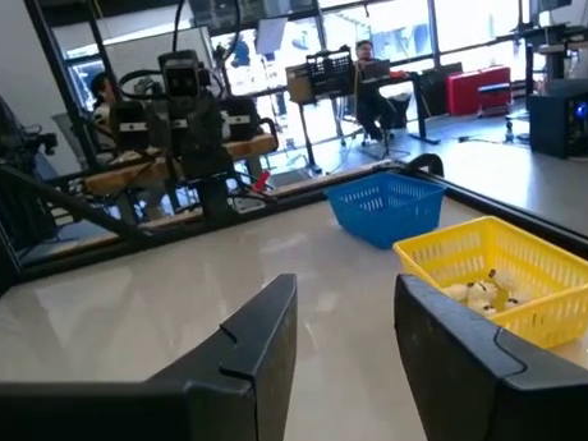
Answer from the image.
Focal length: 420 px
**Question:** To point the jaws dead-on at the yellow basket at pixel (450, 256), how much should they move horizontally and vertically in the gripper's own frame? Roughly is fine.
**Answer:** right: 0.12 meters, then down: 0.12 meters

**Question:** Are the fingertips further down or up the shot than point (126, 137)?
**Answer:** down

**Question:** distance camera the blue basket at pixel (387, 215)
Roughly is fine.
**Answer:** 0.51 meters

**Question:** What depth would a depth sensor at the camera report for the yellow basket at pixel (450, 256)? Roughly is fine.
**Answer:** 0.42 meters

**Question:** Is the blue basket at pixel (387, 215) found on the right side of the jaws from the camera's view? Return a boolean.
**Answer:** true

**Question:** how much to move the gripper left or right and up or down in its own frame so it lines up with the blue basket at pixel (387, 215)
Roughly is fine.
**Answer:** right: 0.08 meters, then down: 0.11 meters

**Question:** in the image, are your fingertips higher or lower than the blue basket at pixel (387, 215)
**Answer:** lower

